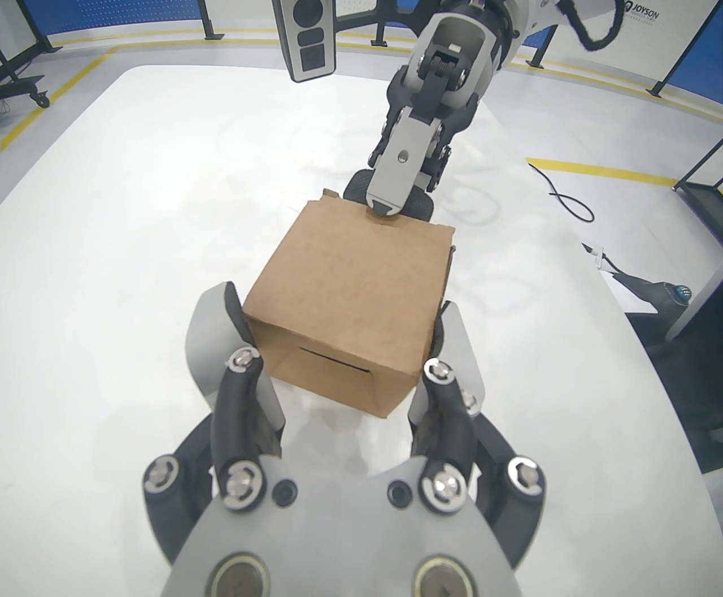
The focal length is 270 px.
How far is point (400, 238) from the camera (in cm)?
14.1
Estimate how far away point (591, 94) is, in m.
2.155
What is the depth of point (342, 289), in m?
0.119
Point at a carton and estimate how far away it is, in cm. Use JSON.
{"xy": [355, 277], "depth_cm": 12.3}
